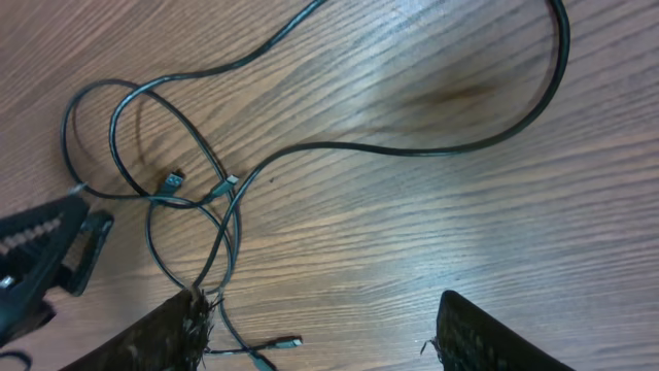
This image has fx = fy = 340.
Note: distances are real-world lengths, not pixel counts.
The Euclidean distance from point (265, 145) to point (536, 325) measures 262 millimeters.
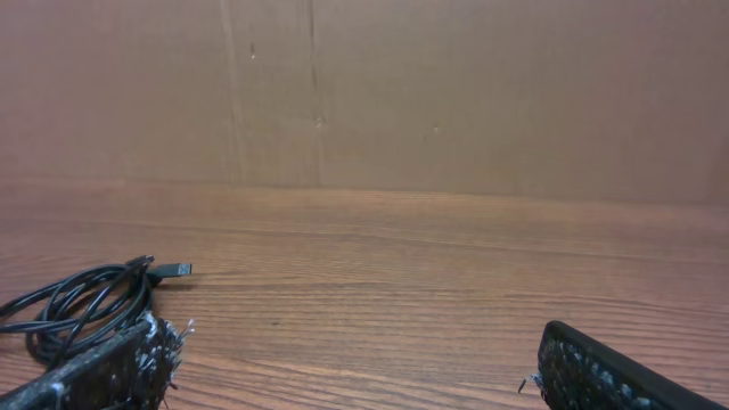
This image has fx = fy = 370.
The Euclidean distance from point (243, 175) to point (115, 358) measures 628 millimeters.
